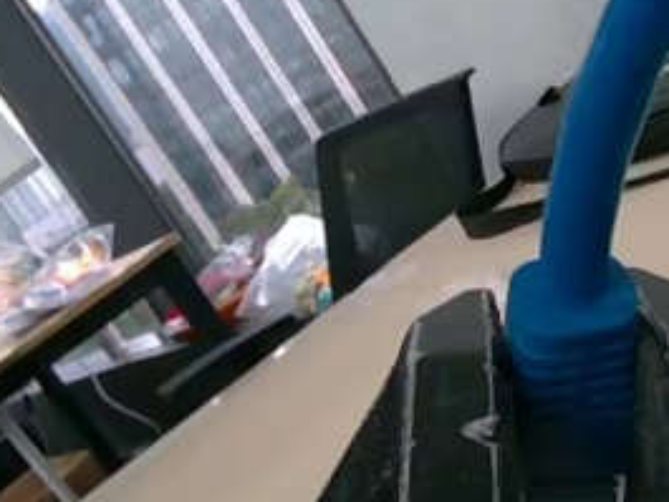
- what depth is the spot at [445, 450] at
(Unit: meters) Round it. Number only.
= 0.07
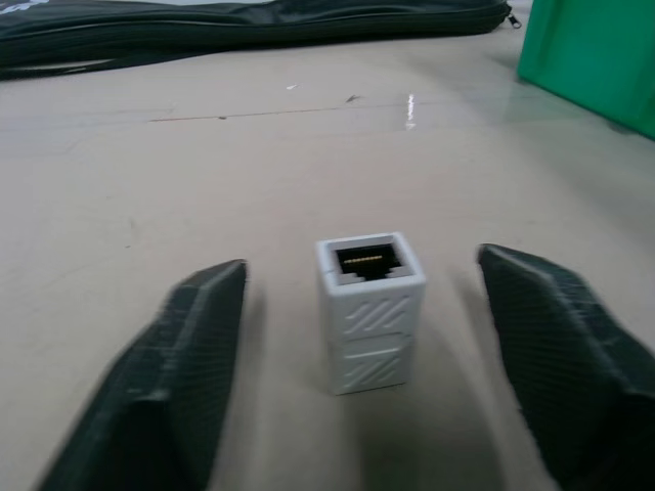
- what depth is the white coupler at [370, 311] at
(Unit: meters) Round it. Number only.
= 0.08
